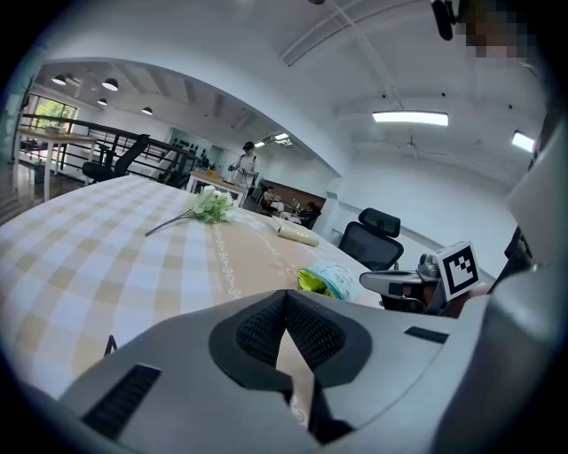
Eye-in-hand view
Input: How much distance separates the camera from pixel (406, 191)? Round it.
Output: 2.4 m
Input: Looking at this photo, would you say pixel (183, 129) is nearer to the camera than pixel (395, 177)? Return a boolean.
Output: false
Input: Pixel (308, 118) — depth? Round it.
Output: 2.5 m
Input: Does the camera see pixel (185, 201) from a shorter distance than pixel (333, 200)? Return a boolean.
Output: true
Input: I'm wondering how far pixel (185, 201) is from pixel (308, 118). Round it.
Output: 3.2 m
Input: Estimate the camera's range to pixel (351, 202). Round it.
Output: 3.4 m
